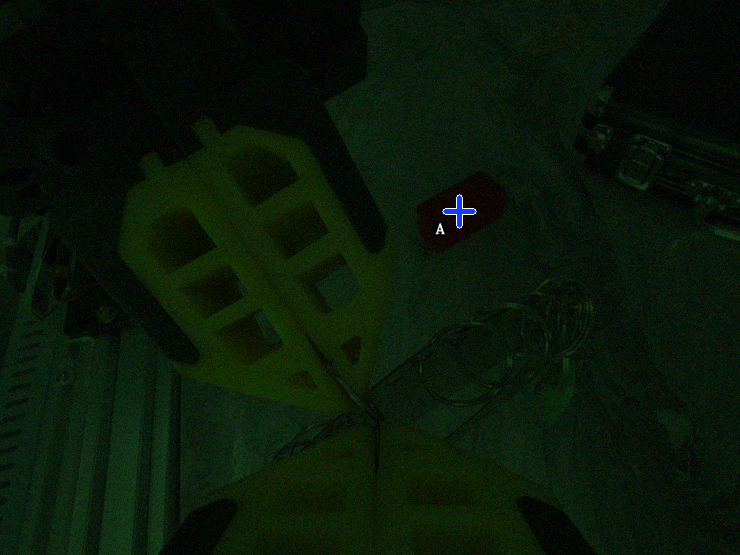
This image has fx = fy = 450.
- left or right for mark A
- Right
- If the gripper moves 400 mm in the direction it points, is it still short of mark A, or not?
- No
